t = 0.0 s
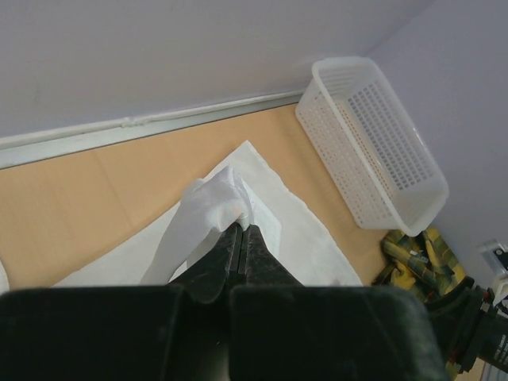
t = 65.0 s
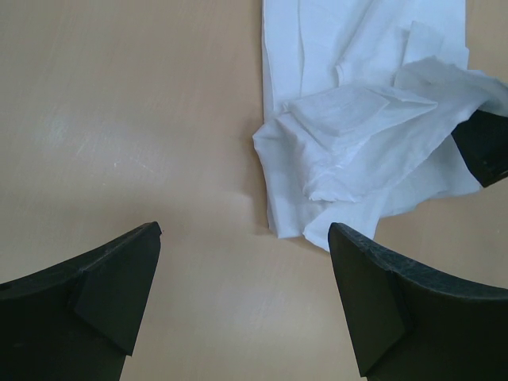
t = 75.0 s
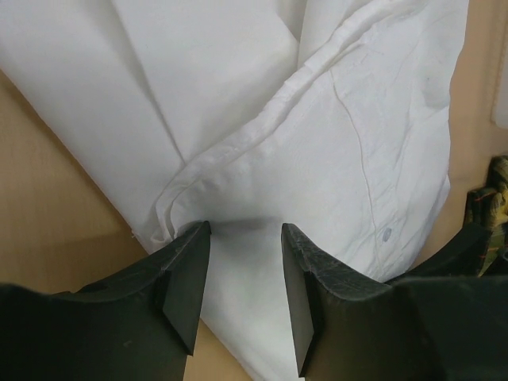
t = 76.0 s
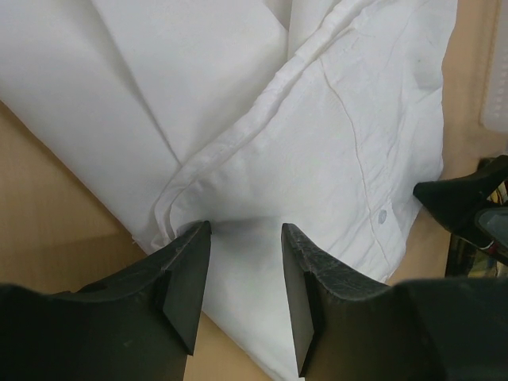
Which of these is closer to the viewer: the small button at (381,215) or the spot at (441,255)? The small button at (381,215).
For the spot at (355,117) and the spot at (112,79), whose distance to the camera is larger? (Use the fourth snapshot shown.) The spot at (355,117).
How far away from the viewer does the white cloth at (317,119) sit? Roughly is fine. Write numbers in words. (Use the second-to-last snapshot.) One hundred seventy-one millimetres.
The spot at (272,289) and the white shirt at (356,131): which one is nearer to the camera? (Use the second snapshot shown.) The white shirt at (356,131).
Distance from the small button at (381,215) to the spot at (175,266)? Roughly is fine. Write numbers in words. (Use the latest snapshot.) Two hundred eight millimetres.
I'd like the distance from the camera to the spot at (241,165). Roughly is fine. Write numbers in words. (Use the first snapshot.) Four hundred eighty-one millimetres.
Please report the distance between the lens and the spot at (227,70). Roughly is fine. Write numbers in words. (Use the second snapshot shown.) Two hundred seventy-four millimetres.
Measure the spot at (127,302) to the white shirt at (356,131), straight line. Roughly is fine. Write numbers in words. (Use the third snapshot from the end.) Two hundred nine millimetres.
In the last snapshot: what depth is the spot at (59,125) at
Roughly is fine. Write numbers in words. One hundred five millimetres.
